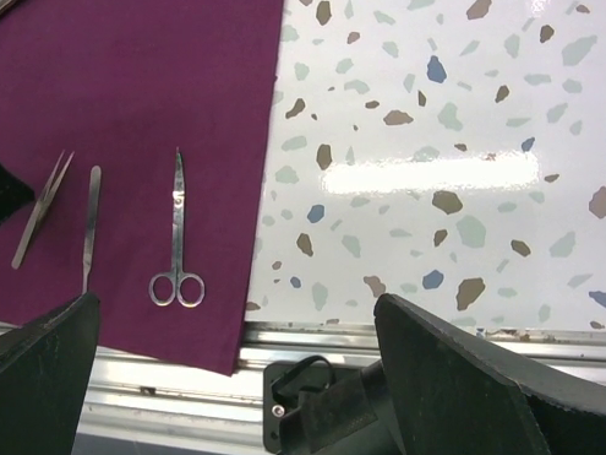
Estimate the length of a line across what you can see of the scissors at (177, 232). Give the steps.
Physical span ≈ 13.3 cm
Edges: (177, 149), (177, 301)
Span in the image = 301 - 149 = 152 px
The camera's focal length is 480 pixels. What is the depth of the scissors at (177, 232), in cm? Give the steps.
Distance from the camera = focal length · physical span / span in the image = 480 · 13.3 / 152 = 42.0 cm
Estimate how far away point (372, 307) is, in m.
0.362
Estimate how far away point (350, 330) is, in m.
0.367
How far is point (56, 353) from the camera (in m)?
0.115
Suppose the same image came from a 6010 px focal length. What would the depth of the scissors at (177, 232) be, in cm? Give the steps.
Distance from the camera = focal length · physical span / span in the image = 6010 · 13.3 / 152 = 525.9 cm
